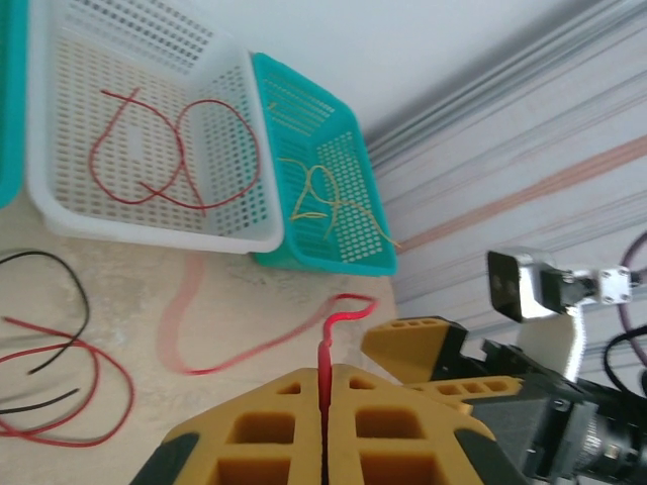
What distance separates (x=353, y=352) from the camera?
2.199 feet

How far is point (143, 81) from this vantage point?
53.7cm

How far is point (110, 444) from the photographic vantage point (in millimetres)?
358

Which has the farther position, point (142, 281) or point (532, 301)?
point (142, 281)

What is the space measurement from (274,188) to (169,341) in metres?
0.220

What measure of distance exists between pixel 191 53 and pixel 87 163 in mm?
238

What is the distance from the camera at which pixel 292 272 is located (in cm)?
63.1

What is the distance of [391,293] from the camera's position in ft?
2.755

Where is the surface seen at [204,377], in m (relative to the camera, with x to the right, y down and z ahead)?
(-0.132, 0.158, 0.452)

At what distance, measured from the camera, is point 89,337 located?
1.240 ft

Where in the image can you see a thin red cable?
[347,315]

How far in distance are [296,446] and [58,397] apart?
37.7 centimetres

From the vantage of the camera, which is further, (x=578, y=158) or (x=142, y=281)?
(x=578, y=158)

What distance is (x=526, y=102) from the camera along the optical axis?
2.577 ft

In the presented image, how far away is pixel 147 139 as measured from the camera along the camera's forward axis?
50.7 centimetres

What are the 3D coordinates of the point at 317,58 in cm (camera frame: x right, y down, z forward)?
(-0.3, -35.3, 76.1)

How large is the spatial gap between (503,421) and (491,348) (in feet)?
0.314

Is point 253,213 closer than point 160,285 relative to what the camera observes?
No
